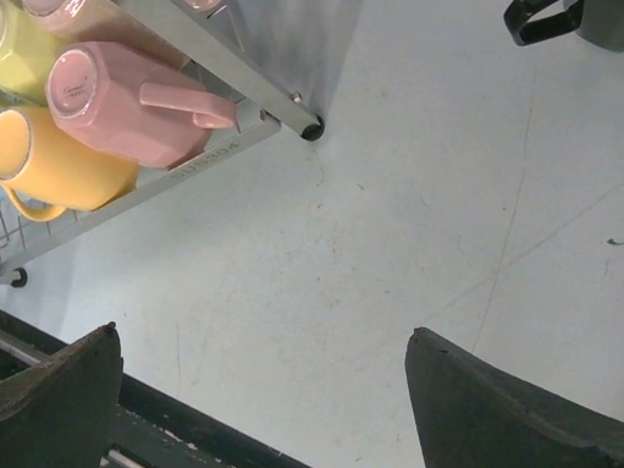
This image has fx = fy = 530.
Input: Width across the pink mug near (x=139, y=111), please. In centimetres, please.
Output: About 7.3 cm
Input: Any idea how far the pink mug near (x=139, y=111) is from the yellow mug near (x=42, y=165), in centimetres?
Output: About 9.0 cm
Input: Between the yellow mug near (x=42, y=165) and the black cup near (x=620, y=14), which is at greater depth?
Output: The yellow mug
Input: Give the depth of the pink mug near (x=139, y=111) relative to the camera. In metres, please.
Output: About 0.366 m
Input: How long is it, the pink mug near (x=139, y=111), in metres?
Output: About 0.123 m
